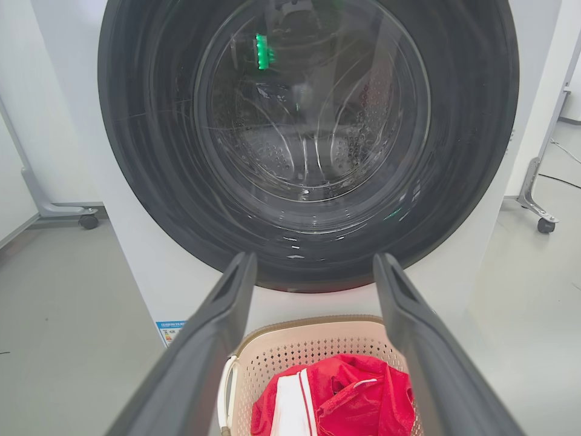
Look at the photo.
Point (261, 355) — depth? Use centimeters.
approx. 49.8 centimeters
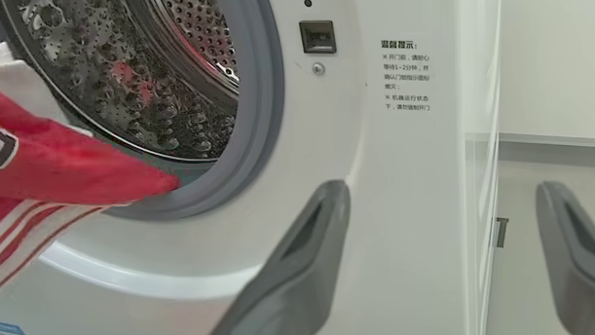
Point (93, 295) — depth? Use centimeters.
approx. 51.9 centimeters
